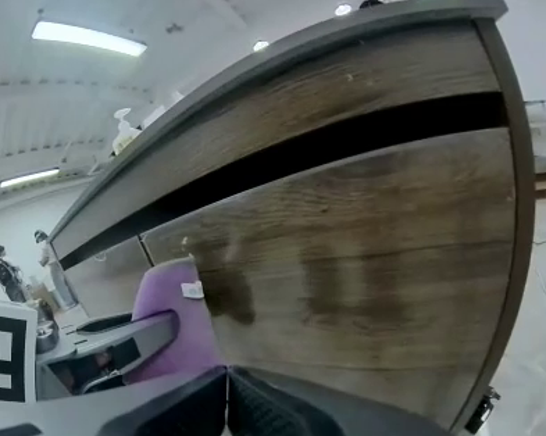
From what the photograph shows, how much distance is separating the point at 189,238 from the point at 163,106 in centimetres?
380.4

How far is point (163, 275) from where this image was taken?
0.569ft

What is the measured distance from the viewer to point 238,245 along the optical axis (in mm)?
194

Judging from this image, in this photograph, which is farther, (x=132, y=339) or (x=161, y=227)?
(x=161, y=227)

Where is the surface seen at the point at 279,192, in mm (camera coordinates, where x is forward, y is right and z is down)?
(170, 6, -20)

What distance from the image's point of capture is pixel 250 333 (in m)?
0.218

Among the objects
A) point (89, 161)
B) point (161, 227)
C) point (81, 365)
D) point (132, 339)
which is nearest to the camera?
point (81, 365)

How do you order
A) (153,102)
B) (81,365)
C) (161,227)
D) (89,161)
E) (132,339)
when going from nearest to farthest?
1. (81,365)
2. (132,339)
3. (161,227)
4. (153,102)
5. (89,161)

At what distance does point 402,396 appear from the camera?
0.176 metres

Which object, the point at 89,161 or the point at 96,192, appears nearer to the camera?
the point at 96,192

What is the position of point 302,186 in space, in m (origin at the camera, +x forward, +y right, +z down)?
(0.164, 0.022, -0.024)

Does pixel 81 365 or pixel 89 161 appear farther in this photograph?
pixel 89 161

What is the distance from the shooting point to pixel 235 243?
0.637ft

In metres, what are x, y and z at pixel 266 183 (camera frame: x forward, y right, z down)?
(0.172, -0.005, -0.027)

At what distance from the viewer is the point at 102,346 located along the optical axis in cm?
9.7

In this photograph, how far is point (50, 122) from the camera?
6.853 ft

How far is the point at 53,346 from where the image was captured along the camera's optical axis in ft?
0.247

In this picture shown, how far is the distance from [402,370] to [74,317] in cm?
375.2

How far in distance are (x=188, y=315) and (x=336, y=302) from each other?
0.143 metres

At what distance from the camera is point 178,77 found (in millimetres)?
2836

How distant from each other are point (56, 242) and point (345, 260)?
0.576 m

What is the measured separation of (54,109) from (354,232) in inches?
153.78

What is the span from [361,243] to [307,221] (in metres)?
0.045
